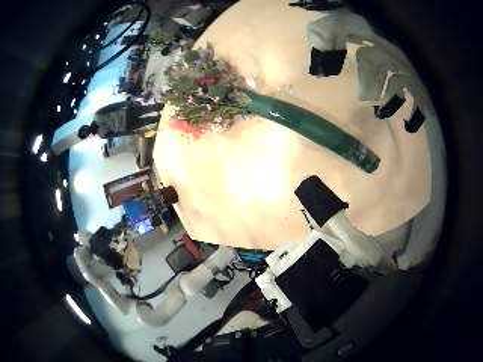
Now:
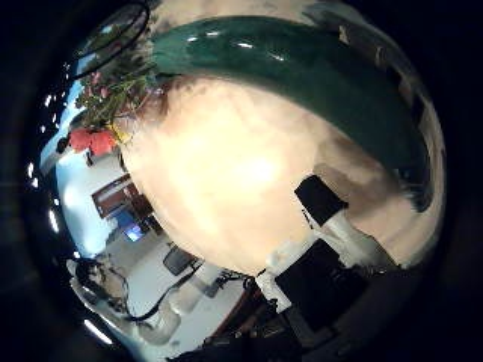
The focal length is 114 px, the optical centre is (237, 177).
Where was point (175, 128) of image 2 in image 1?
[237, 137]
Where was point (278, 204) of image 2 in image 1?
[288, 176]
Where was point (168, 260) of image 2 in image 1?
[171, 257]
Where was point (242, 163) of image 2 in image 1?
[273, 156]
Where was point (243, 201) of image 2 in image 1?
[271, 176]
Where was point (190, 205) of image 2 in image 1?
[232, 185]
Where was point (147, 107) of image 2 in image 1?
[225, 122]
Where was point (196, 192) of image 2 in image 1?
[241, 174]
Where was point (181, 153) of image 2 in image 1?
[238, 150]
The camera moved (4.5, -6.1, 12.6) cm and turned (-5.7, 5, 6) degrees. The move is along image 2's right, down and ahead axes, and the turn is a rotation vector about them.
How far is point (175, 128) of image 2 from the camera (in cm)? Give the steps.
Match in image 1: (237, 137)
Lens distortion: too large to triangulate
Depth by eye: about 13.1 cm
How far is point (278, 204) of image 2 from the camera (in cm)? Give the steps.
Match in image 1: (288, 176)
Lens distortion: small
With the camera's turn undone = (288, 176) rotated by (5.7, -5, -6) degrees = (276, 160)
Shift in y = 160 - 204 = -44 px
Pixels from centre = 160 - 177 = -17 px
Depth = (focal length * move down - pixels from centre * move ahead) / shift = (114 * (-6.1) - (-17) * 12.6) / (-44) = (-695.4 - (-214.2)) / (-44) = -481.2 / (-44) = 10.9 cm
